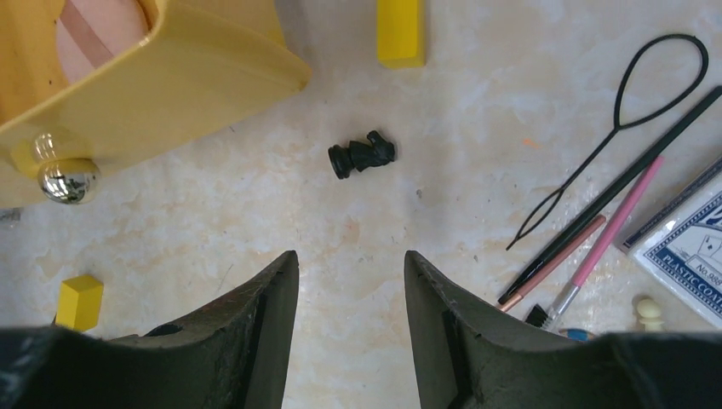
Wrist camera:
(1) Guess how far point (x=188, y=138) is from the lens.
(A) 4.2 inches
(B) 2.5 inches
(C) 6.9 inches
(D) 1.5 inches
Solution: C
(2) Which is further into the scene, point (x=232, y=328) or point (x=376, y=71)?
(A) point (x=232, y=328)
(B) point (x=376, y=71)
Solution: B
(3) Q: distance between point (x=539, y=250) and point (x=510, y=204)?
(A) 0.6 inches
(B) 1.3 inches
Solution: B
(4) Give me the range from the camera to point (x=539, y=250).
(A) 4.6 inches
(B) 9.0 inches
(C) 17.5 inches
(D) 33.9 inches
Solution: B
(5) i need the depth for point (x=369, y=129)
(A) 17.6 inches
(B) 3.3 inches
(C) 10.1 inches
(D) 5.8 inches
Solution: C
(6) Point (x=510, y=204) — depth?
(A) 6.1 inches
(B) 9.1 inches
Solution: B
